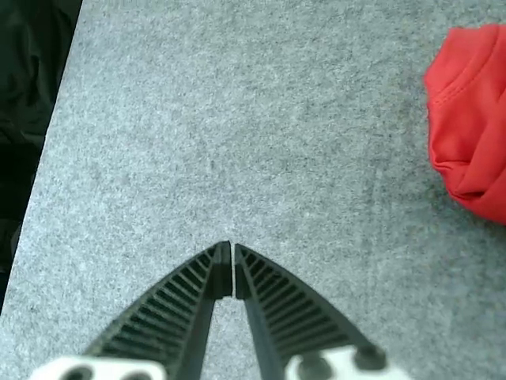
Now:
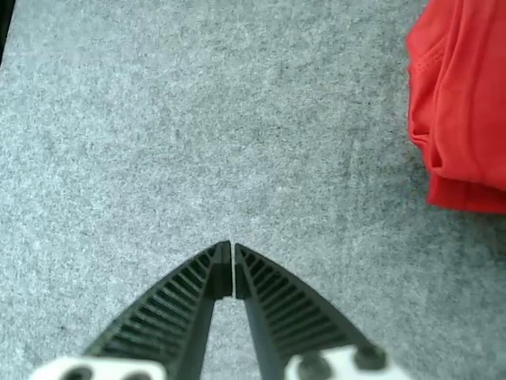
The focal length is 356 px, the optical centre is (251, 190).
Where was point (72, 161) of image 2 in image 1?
[116, 189]
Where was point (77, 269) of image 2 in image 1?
[118, 289]
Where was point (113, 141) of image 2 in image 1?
[154, 171]
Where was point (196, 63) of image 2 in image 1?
[229, 101]
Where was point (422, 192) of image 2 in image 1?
[443, 218]
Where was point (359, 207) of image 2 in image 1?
[383, 231]
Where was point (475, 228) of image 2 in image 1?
[496, 252]
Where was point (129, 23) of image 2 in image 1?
[169, 66]
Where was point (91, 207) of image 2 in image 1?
[132, 232]
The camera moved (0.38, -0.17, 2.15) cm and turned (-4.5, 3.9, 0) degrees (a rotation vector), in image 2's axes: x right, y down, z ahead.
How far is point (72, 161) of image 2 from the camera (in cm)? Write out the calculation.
Same point in image 1: (116, 189)
Lens distortion: small
Without the rotation = (116, 189) rotated by (4.5, -3.9, 0) degrees = (87, 161)
Parallax in x = 87 − 72 = 15 px
Pixels from centre = 87 − 251 = -164 px
Depth = (focal length × move right − pixels from centre × move ahead) ÷ parallax = (356 × 0.38 − (-164) × 2.15) ÷ 15 = (135.28 − (-352.6)) ÷ 15 = 487.88 ÷ 15 = 32.5 cm
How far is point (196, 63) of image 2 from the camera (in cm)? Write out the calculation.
Same point in image 1: (229, 101)
Lens distortion: small
Without the rotation = (229, 101) rotated by (4.5, -3.9, 0) degrees = (204, 70)
Parallax in x = 204 − 196 = 8 px, too small to triangulate
Depth by eye ≈ 28.6 cm
